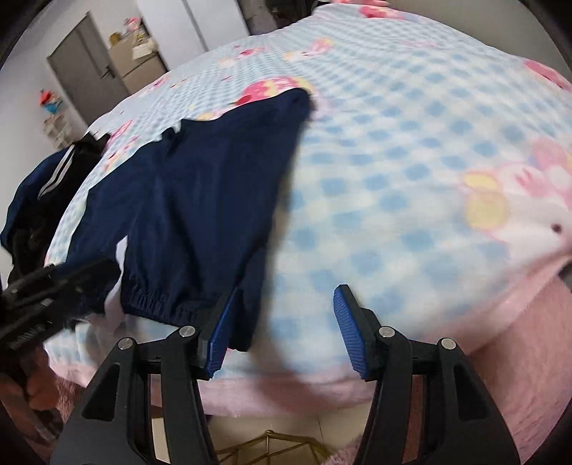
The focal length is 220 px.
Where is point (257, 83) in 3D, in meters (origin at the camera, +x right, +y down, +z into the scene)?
(-0.047, -0.265, 0.325)

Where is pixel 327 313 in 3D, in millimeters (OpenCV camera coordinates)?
(22, 41, 104)

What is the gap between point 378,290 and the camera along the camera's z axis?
0.099 metres

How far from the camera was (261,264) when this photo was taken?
126 mm

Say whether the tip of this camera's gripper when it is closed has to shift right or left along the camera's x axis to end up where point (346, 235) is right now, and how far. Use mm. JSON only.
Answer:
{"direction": "right", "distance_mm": 34}

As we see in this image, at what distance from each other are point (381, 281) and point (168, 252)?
5.45 inches

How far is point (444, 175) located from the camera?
109mm

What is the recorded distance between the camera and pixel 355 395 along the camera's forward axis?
0.258 ft

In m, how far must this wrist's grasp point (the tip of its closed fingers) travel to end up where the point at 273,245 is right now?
0.030

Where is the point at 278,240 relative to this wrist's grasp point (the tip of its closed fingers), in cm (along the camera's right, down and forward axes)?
(-0.5, -3.1, 0.5)

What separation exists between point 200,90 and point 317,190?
1.677ft

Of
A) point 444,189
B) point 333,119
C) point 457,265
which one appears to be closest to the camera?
point 457,265

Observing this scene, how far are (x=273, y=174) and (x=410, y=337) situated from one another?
137mm

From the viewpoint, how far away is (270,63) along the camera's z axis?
0.424m

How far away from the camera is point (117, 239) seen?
0.187 m

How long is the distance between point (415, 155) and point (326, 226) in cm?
8.6

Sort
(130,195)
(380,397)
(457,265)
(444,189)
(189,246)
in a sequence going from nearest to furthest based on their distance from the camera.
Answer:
(380,397) < (457,265) < (444,189) < (189,246) < (130,195)

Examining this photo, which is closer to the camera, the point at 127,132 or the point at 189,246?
the point at 189,246

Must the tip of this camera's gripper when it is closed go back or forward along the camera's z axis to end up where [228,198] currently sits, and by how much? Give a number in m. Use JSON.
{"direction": "forward", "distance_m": 0.025}

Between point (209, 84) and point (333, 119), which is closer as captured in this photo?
point (333, 119)

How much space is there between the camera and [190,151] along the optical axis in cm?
21.3

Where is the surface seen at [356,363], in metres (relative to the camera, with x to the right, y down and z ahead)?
(0.027, 0.050, 0.069)

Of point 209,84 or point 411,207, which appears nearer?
point 411,207

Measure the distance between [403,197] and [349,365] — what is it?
99 mm

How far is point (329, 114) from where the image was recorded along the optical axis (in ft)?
0.657

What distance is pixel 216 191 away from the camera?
159 mm

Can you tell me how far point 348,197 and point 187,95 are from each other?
56.6cm
